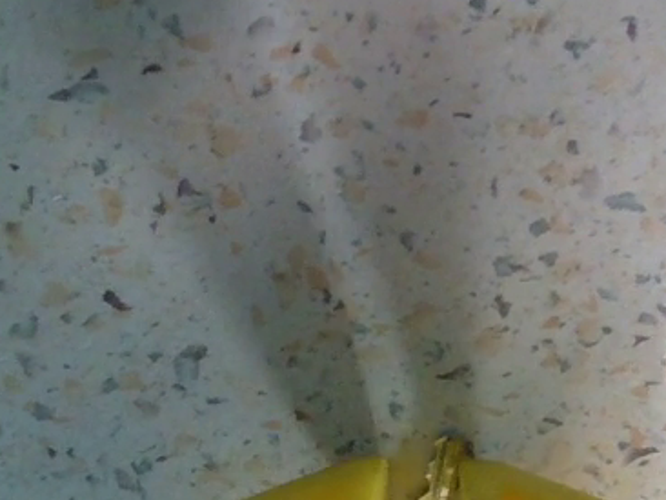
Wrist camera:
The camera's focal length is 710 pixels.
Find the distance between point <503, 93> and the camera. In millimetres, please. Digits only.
76

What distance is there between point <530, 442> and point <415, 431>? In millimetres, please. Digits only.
15

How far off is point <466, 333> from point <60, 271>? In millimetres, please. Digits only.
51

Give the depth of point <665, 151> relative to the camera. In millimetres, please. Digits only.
75

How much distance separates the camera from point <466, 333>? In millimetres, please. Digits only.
85

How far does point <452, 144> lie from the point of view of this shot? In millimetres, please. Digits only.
79

